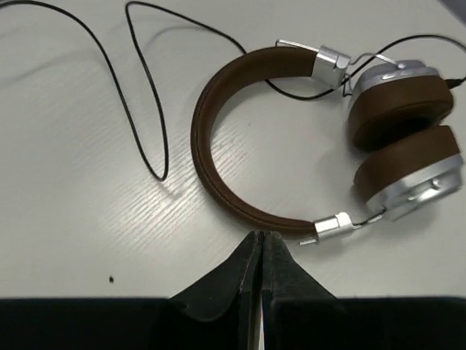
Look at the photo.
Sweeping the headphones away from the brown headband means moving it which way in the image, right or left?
right
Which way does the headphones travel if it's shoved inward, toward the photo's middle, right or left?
left
